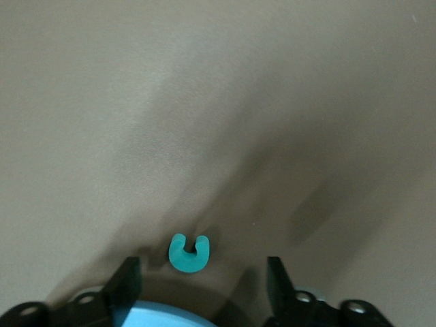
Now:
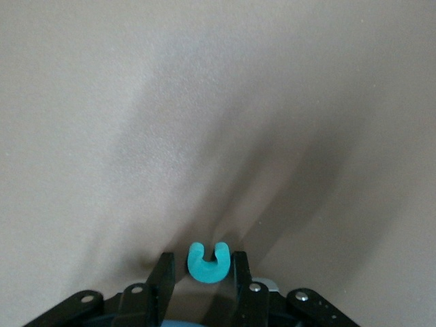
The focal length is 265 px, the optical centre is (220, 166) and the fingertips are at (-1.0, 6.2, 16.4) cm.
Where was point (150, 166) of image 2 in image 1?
[157, 158]
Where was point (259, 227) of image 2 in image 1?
[253, 227]
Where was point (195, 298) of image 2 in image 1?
[173, 283]
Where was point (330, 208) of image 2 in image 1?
[323, 210]
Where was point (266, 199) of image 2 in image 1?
[263, 200]
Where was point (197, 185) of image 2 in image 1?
[199, 181]
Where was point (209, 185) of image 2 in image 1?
[211, 183]
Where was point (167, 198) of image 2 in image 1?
[170, 190]
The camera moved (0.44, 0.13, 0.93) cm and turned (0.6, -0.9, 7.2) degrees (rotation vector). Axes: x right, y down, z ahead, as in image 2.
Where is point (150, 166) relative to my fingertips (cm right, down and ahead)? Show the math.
Same point in image 1: (157, 158)
Lens distortion: small
Corrected for the turn = (157, 158) rotated by (-0.6, 0.9, -7.2) degrees = (161, 168)
Disparity in x = 161 - 150 = 11 px
Pixels from centre = 161 - 220 = -59 px
Depth = (focal length · move right - pixels from centre · move ahead) / disparity = (265 · 0.44 - (-59) · 0.93) / 11 = (116.6 - (-54.87)) / 11 = 171.47 / 11 = 15.6 cm
Right of the camera = (x - centre x) · depth / focal length = (150 - 220) · 15.6 / 265 = -4.1 cm
Down from the camera = (y - centre y) · depth / focal length = (166 - 166) · 15.6 / 265 = 0.0 cm
From the fingertips = (right, down, depth) - fingertips = (-4.1, 0.0, 15.6) - (-1.0, 6.2, 16.4) = (-3.1, -6.2, -0.8) cm
Is that point where the fingertips would close? no
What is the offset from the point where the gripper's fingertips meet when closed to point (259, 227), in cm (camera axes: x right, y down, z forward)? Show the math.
Same point in image 1: (253, 227)
Lens distortion: small
Corrected for the turn = (253, 227) rotated by (-0.6, 0.9, -7.2) degrees = (265, 225)
Disparity in x = 265 - 259 = 6 px, too small to triangulate
Depth ≈ 15.3 cm
Right of the camera = (x - centre x) · depth / focal length = (259 - 220) · 15.3 / 265 = 2.3 cm
Down from the camera = (y - centre y) · depth / focal length = (227 - 166) · 15.3 / 265 = 3.5 cm
From the fingertips = (right, down, depth) - fingertips = (2.3, 3.5, 15.3) - (-1.0, 6.2, 16.4) = (3.3, -2.7, -1.1) cm
Is that point where the fingertips would close? no
